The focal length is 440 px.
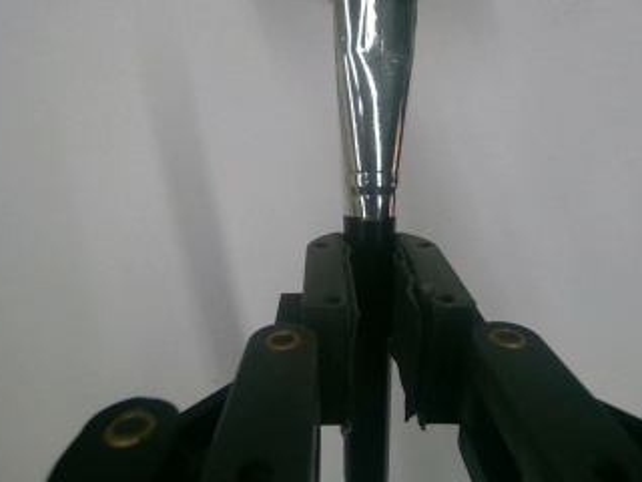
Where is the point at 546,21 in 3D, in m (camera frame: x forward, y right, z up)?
(0.246, 0.130, 0.126)

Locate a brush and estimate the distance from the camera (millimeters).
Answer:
[372, 111], 78 millimeters

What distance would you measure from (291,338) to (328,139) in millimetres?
159

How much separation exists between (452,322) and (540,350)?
1.4 centimetres

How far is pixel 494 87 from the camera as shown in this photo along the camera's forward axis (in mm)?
231

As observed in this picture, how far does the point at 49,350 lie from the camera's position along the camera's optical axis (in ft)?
0.577

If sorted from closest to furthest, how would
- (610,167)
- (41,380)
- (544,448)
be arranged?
(544,448) → (41,380) → (610,167)

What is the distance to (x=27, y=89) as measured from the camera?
20.2cm

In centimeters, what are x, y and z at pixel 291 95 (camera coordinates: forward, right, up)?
(21.7, -1.4, 7.3)

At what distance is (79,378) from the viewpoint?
17.5 cm

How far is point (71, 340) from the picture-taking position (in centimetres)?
17.8

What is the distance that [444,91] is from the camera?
8.95 inches

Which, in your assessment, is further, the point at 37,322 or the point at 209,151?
the point at 209,151

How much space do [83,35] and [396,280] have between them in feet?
0.683

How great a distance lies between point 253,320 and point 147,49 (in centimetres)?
14.2

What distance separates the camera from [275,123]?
21.3 cm

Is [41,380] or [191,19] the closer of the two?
[41,380]

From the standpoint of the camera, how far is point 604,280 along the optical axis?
0.694 ft
